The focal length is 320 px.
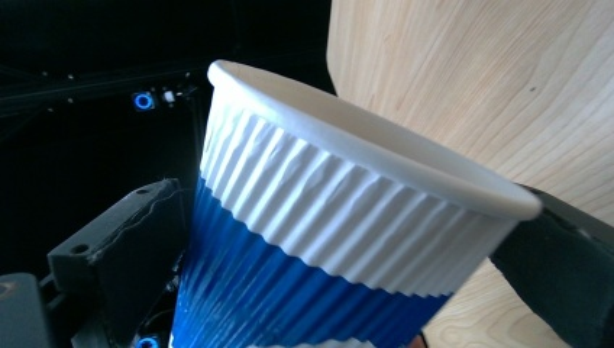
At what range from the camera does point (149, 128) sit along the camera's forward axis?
1281 millimetres

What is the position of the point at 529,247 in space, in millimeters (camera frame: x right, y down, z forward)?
(51, 17, 72)

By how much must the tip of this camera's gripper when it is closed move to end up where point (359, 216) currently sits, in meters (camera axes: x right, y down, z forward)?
(-0.001, -0.001, -0.069)

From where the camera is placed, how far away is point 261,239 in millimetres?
59

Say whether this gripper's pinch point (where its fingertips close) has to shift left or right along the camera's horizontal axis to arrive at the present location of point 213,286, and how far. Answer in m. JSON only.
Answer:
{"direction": "left", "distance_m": 0.030}

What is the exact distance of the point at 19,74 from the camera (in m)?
1.102

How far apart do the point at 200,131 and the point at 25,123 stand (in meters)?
0.662

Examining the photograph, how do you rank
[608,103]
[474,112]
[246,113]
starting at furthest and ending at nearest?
[474,112]
[608,103]
[246,113]

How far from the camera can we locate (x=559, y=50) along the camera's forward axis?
152mm

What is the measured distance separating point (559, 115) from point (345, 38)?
0.357m

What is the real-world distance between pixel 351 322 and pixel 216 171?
40 millimetres

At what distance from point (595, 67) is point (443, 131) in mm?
126

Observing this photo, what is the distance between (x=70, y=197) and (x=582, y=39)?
164.1 cm

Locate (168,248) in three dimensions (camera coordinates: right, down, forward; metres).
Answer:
(-0.036, 0.019, 0.081)

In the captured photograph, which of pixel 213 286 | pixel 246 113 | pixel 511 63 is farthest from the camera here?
pixel 511 63

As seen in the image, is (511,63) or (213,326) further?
(511,63)

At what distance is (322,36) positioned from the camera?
136.0cm

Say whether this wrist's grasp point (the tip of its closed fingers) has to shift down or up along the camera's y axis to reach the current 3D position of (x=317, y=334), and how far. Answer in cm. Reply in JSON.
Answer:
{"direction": "down", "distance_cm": 2.4}

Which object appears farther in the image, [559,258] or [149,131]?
[149,131]

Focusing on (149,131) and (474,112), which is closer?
(474,112)

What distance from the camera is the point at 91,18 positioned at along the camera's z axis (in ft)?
3.449

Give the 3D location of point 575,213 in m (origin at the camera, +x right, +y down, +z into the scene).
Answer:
(0.060, 0.009, 0.069)

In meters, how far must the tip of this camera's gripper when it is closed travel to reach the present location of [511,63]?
0.147

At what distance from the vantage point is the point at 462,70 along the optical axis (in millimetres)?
224

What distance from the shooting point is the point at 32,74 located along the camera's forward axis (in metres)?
1.114

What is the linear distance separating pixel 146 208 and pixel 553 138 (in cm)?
19.2

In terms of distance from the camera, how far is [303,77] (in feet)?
4.509
